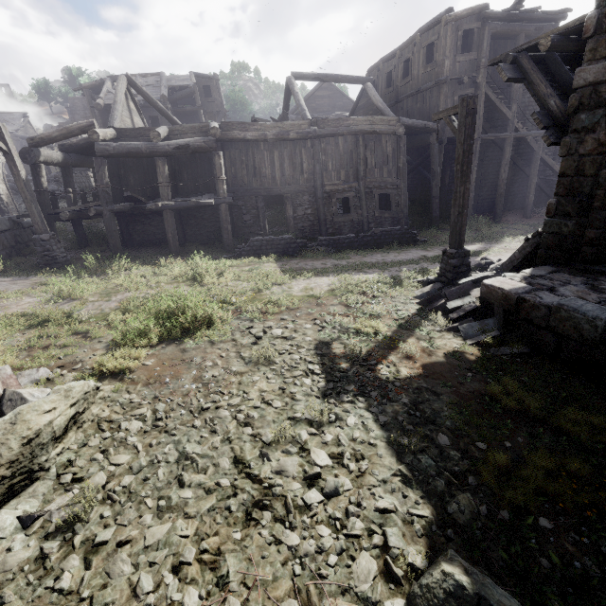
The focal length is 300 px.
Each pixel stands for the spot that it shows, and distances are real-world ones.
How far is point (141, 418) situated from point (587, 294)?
7.90 meters

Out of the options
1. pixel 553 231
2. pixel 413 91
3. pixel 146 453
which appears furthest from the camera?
pixel 413 91

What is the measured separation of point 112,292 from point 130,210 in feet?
18.0

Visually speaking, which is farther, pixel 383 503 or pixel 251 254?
pixel 251 254

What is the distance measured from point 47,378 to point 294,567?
4.93 meters

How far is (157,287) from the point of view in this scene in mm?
9102

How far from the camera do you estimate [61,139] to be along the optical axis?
11547mm

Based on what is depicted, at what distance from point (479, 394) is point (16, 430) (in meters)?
5.80

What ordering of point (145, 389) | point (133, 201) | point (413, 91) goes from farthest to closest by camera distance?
point (413, 91)
point (133, 201)
point (145, 389)

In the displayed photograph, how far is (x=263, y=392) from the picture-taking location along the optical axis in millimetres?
4754

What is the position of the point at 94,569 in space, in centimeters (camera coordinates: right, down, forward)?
(-183, 233, 265)

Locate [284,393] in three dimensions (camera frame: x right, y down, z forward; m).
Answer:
(-0.29, 1.41, 4.73)

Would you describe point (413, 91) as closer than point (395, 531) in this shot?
No

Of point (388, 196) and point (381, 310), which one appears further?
point (388, 196)

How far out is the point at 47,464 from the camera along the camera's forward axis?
11.2 feet

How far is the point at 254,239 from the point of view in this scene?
12641 mm

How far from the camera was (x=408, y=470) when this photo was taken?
138 inches

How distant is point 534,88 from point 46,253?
1589 cm

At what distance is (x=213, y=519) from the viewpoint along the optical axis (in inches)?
119

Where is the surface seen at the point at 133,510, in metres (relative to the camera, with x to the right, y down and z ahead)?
(-1.72, 2.10, 3.06)

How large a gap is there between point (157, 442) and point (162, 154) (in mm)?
11918

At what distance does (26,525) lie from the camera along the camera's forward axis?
2.93 meters

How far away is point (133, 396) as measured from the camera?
182 inches
